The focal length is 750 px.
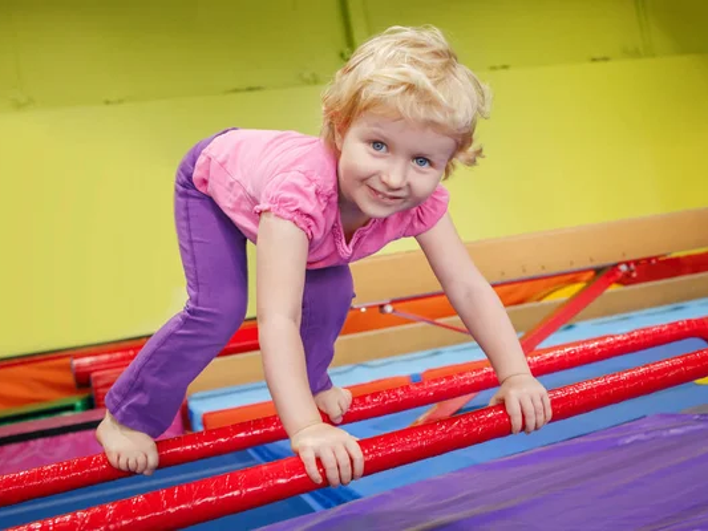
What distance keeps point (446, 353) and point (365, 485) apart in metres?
2.06

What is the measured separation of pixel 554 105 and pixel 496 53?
0.59 m

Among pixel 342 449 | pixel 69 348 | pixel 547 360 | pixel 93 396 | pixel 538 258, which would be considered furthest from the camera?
pixel 69 348

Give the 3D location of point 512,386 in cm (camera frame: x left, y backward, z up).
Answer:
(-26, -122, -20)

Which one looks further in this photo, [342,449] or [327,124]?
[327,124]

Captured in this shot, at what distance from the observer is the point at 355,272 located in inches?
110

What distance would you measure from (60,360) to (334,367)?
1673mm

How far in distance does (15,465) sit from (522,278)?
200 cm

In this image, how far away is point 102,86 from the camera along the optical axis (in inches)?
191

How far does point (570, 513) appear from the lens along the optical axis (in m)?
1.43

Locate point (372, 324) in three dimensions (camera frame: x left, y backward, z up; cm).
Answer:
(-12, -472, -37)

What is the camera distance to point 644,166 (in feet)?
19.1

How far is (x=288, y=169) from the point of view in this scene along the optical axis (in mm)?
1211

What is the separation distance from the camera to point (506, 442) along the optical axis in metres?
2.21

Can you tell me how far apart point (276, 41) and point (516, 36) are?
1.87m

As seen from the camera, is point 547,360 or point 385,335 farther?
point 385,335

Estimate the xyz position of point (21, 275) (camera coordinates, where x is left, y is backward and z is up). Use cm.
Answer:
(197, -449, -6)

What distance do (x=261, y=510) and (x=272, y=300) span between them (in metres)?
1.15

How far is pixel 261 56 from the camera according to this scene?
5179mm

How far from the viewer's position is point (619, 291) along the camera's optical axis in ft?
15.2

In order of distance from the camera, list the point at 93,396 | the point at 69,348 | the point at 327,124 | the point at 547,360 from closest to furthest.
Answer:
the point at 327,124 → the point at 547,360 → the point at 93,396 → the point at 69,348

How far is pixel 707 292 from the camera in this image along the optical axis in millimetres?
4760

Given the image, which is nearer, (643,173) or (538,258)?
(538,258)
